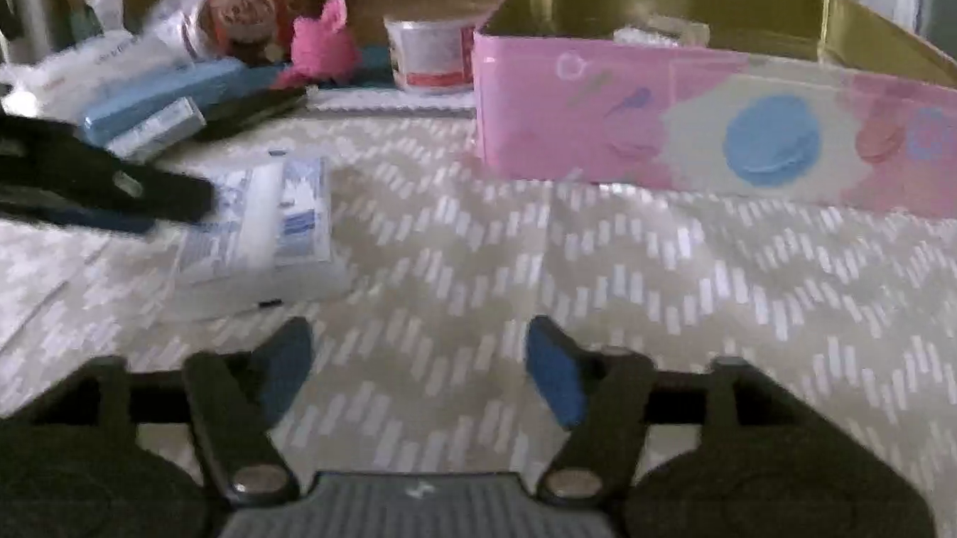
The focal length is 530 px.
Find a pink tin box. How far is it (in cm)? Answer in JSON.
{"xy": [729, 85], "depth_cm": 19.6}
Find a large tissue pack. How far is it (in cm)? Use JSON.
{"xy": [89, 64], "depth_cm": 39.0}
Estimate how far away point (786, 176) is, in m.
0.205
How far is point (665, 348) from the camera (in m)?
0.157
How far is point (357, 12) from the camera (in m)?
0.584
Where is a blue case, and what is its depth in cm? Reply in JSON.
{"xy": [160, 96], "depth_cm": 35.9}
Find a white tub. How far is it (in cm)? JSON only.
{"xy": [427, 53], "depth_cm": 36.0}
